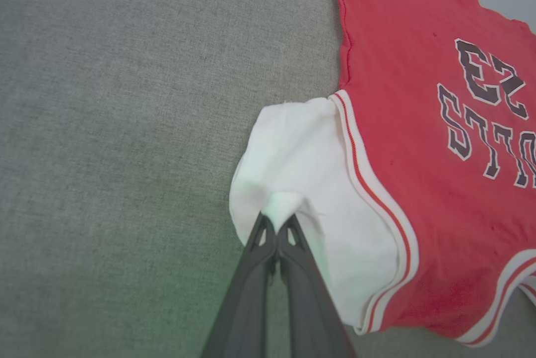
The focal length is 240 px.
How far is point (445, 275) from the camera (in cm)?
14.1
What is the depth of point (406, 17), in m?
0.22
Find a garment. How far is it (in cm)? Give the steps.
Location: (292, 179)
Edge pixels: (261, 112), (355, 326)
Size in the image = sqrt((355 - 261)**2 + (326 - 112)**2) = 234 px
Physical size ~ 12.8 cm
Distance from the camera = focal length * physical size / size in the image = 240 * 12.8 / 234 = 13.1 cm
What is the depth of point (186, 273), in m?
0.12
